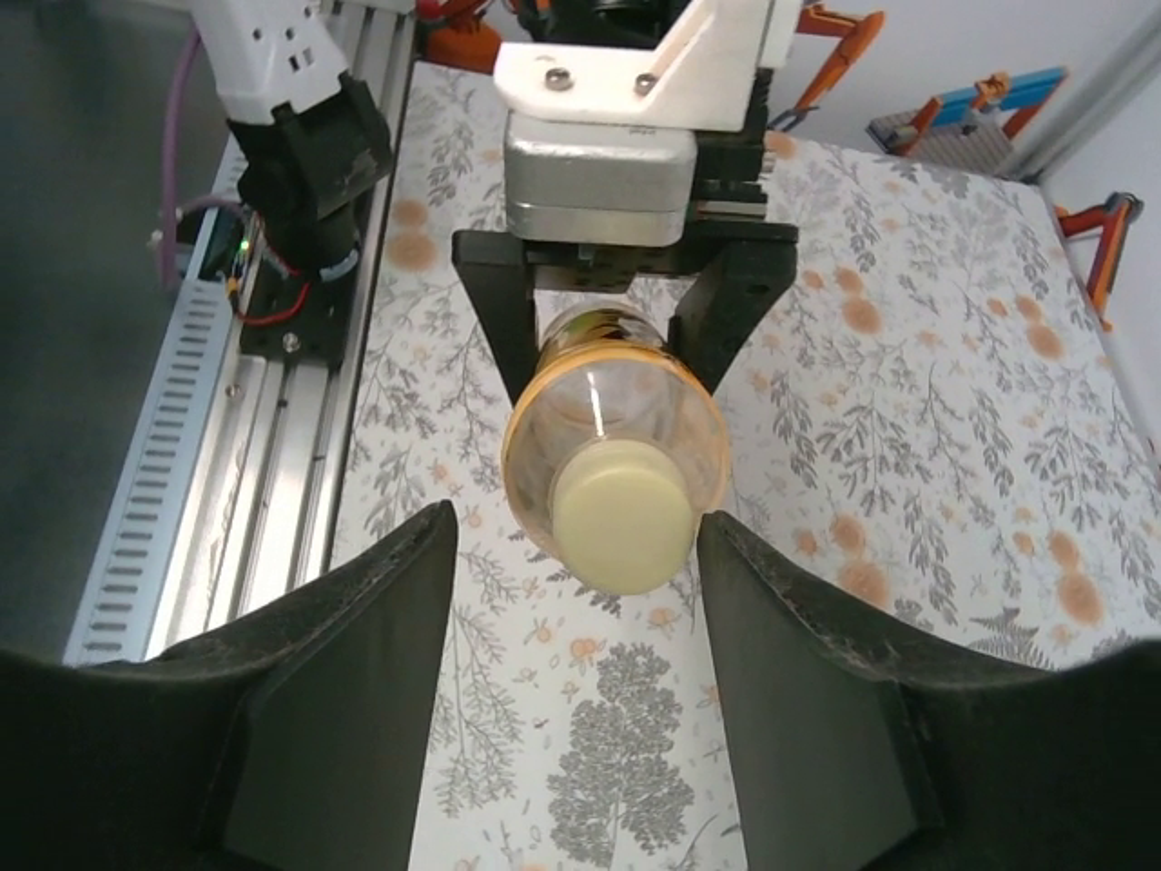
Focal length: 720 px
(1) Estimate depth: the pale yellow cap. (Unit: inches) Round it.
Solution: I'd say 6 in.
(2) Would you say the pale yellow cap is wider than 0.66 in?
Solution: yep
